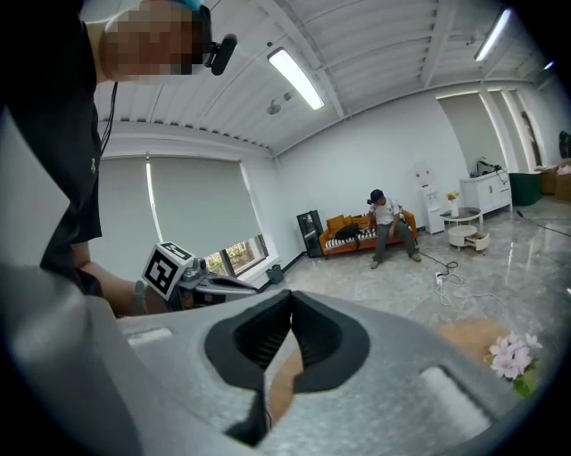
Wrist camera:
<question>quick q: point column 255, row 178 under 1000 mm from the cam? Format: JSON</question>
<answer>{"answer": false}</answer>
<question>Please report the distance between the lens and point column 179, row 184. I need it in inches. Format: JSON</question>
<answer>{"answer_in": 66.8}</answer>
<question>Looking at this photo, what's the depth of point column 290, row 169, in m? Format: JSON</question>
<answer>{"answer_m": 3.335}</answer>
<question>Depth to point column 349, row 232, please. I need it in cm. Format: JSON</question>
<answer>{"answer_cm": 231.9}</answer>
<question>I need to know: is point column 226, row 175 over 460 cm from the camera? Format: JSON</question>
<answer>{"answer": false}</answer>
